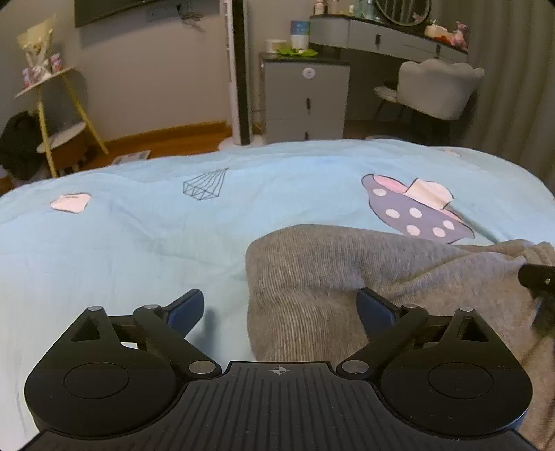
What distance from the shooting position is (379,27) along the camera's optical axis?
0.88 m

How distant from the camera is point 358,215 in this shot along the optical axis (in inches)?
10.35

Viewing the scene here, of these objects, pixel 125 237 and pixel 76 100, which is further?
pixel 76 100

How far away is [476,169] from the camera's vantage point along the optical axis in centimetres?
35.9

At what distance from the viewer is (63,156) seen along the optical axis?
1.13 meters

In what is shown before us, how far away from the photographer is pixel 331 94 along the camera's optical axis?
3.635 feet

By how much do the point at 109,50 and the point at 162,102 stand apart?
0.54 metres

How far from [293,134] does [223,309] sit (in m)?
1.20

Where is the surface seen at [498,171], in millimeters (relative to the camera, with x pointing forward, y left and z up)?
(363, -427, 116)

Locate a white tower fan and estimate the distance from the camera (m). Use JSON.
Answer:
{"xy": [239, 69], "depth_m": 1.123}

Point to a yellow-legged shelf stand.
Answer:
[43, 122]

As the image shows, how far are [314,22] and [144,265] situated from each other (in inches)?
55.37

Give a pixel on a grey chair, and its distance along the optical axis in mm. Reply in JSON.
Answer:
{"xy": [434, 87], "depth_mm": 883}

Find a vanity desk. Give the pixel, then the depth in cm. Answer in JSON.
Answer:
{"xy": [382, 38], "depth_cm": 91.9}

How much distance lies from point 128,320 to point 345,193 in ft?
0.83

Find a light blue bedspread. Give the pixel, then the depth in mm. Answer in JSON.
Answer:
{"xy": [139, 236], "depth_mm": 238}

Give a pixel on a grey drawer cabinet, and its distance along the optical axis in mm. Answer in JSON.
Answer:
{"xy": [305, 101], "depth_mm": 1124}

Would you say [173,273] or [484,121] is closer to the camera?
[173,273]

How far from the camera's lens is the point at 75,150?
1206mm

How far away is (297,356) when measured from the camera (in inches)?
4.52

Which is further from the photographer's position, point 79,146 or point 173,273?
point 79,146

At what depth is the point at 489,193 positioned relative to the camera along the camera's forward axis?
1.024 feet

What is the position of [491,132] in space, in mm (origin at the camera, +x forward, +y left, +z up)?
(987, -1151, 536)
